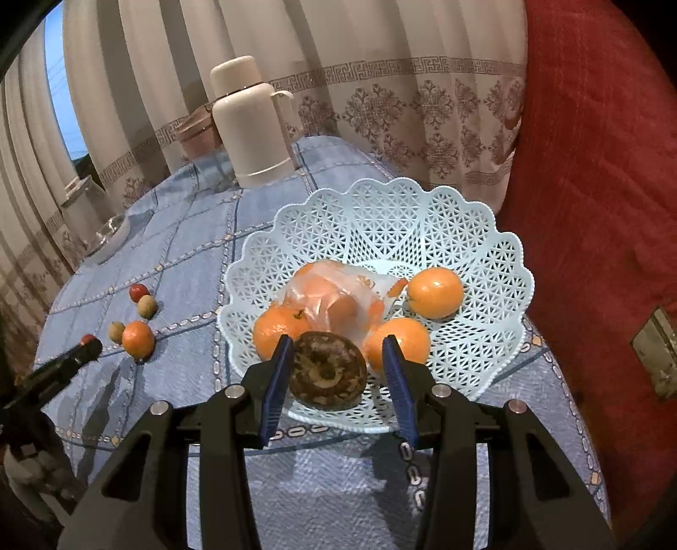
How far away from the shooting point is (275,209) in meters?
0.35

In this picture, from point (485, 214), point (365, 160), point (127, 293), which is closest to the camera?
point (485, 214)

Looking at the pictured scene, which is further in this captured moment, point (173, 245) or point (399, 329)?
point (173, 245)

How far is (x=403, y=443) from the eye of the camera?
0.12 meters

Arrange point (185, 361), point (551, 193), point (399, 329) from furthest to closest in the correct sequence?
point (551, 193)
point (185, 361)
point (399, 329)

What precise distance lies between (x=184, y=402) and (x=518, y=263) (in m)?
0.27

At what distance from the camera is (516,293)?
13.5cm

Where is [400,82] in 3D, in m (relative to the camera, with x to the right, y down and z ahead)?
(0.180, -0.537, 0.553)

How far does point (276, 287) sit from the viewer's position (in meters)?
0.21

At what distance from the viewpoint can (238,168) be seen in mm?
426

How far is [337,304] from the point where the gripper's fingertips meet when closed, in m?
0.03

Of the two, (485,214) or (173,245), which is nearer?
(485,214)

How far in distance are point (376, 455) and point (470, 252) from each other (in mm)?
166

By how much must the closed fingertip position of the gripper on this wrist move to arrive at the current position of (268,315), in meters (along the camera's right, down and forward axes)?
(-0.042, -0.013, 0.023)

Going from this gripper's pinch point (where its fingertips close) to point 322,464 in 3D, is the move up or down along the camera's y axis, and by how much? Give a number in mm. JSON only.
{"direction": "down", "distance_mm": 75}

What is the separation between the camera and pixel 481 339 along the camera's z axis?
14.2cm

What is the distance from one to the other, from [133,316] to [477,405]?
1.221 ft

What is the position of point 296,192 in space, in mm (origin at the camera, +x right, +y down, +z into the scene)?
(-58, -128, 375)

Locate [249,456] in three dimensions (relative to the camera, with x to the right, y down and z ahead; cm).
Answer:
(-5.7, 11.8, 13.5)

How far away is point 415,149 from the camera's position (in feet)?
2.28

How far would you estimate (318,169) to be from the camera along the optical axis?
0.42 meters

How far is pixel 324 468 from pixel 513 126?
106.0 centimetres

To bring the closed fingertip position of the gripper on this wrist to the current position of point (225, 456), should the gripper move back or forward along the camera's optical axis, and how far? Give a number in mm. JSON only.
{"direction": "back", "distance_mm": 80}

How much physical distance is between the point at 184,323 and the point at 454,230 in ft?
0.91

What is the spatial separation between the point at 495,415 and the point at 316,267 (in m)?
0.14

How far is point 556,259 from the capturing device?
653 millimetres

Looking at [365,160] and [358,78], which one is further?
[358,78]
